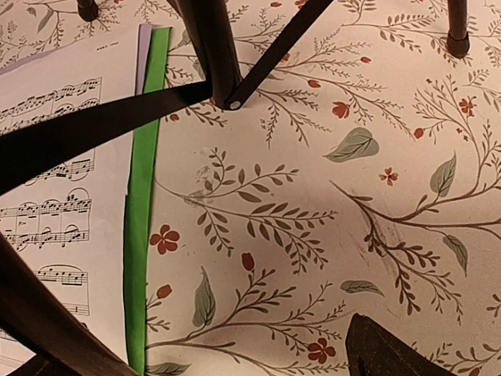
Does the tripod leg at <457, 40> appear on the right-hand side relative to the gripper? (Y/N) Y
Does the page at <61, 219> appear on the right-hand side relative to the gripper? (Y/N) N
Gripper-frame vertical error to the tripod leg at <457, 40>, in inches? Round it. up: 5 in
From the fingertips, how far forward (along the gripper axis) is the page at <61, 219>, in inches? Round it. 4 in
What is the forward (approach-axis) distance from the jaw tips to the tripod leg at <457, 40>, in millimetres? 113 mm
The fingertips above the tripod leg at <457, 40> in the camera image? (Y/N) N
